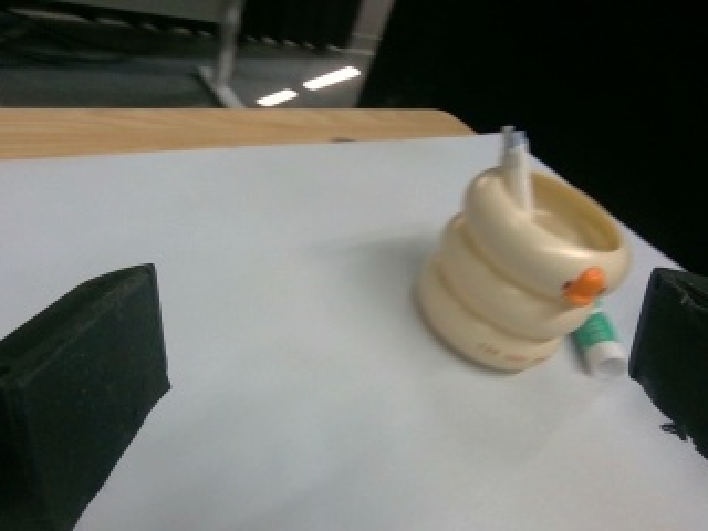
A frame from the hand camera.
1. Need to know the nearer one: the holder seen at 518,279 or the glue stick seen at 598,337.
The holder, it seems.
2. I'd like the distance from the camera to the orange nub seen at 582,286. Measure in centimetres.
Approximately 25 cm.
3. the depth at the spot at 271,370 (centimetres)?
Maybe 25 cm.
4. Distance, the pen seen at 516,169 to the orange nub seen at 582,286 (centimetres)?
About 8 cm, straight-line.
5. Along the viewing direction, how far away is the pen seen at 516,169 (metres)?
0.27 m.
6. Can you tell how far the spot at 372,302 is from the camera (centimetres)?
The depth is 31 cm.
